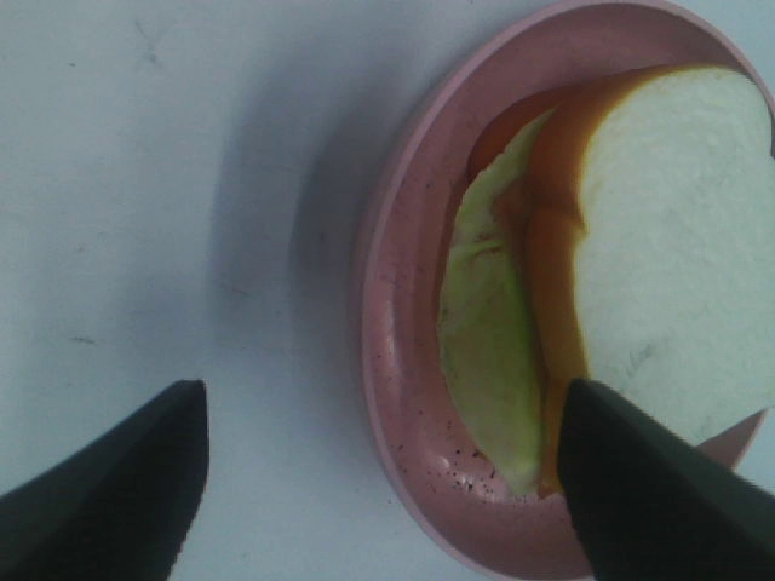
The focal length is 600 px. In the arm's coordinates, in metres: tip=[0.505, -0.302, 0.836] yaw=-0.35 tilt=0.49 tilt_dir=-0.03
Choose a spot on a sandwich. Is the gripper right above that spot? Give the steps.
Sandwich: at (654, 265)
Going straight down, the gripper lands at: (265, 315)
Gap right in the image ≈ 0.111 m
Gap up in the image ≈ 0.017 m
Image right, in the arm's axes = (cos(yaw), sin(yaw)) = (cos(-0.35), sin(-0.35)) = (0.939, -0.343)
Image up, in the arm's axes = (-sin(yaw), cos(yaw)) = (0.343, 0.939)
Move = gap right × image right + gap up × image up = 0.111 × (0.939, -0.343) + 0.017 × (0.343, 0.939) = (0.110, -0.022) m
New position = tip + move = (0.505, -0.302) + (0.110, -0.022) = (0.615, -0.324) m
Distance to move = √(0.110² + (-0.022)²) = 0.112 m
Lined up (within 0.02 m)? 0.112 ≥ 0.02, so no
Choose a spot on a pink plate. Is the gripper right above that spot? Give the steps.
Pink plate: at (405, 364)
Going straight down, the gripper lands at: (265, 315)
Gap right in the image ≈ 0.045 m
Gap up in the image ≈ -0.021 m
Image right, in the arm's axes = (cos(yaw), sin(yaw)) = (cos(-0.35), sin(-0.35)) = (0.939, -0.343)
Image up, in the arm's axes = (-sin(yaw), cos(yaw)) = (0.343, 0.939)
Move = gap right × image right + gap up × image up = 0.045 × (0.939, -0.343) + (-0.021) × (0.343, 0.939) = (0.035, -0.035) m
New position = tip + move = (0.505, -0.302) + (0.035, -0.035) = (0.540, -0.337) m
Distance to move = √(0.035² + (-0.035)²) = 0.049 m
Lined up (within 0.02 m)? 0.049 ≥ 0.02, so no
